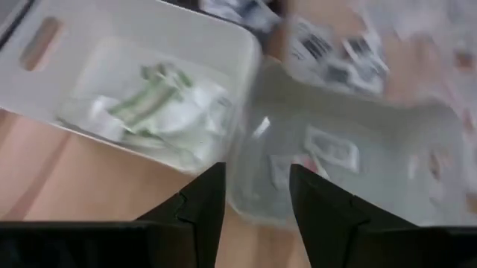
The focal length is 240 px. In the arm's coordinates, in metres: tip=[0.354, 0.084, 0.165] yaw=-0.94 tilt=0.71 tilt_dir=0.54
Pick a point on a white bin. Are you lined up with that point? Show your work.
White bin: pixel (141, 104)
Where the gripper would land, going straight down: (239, 206)
Error right in the image ≈ -0.105 m
Error up in the image ≈ 0.102 m
Image right, in the arm's axes = (cos(yaw), sin(yaw)) = (cos(-0.94), sin(-0.94)) = (0.590, -0.808)
Image up, in the arm's axes = (-sin(yaw), cos(yaw)) = (0.808, 0.590)
Move = error right * image right + error up * image up = -0.105 * (0.590, -0.808) + 0.102 * (0.808, 0.590) = (0.020, 0.145) m
New position = tip + move = (0.354, 0.084) + (0.020, 0.145) = (0.374, 0.229) m
Length of the move = sqrt(0.020^2 + 0.145^2) = 0.146 m
Lined up (within 0.02 m)? 0.146 >= 0.02, so no
